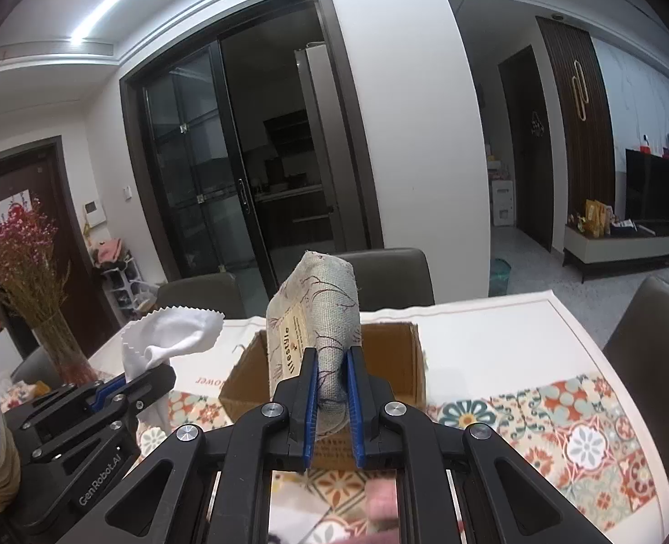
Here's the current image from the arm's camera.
Q1. How far into the scene is the spot at (289, 247), counting from the camera? No need to be exact. Tell me briefly.
A1. The depth is 12 feet.

Q2. What distance separates the spot at (273, 187) from the camera? No need to be exact. Tell me briefly.
A2. Approximately 12 feet.

Q3. how far away is the spot at (193, 192) from the camera in this shot
No need to be exact. Tell me briefly.
A3. 5 feet or so.

Q4. What's the distance to the spot at (261, 66) from the camera position? No need to be exact. Tell me briefly.
A4. Roughly 8 feet.

Q5. What depth would a depth sensor at the camera report for the spot at (443, 115)? No need to be exact. Tell me briefly.
A5. The spot at (443, 115) sits about 4 feet away.

Q6. how far away is the spot at (192, 219) from the camera in this shot
No need to be exact. Tell me briefly.
A6. Roughly 6 feet.

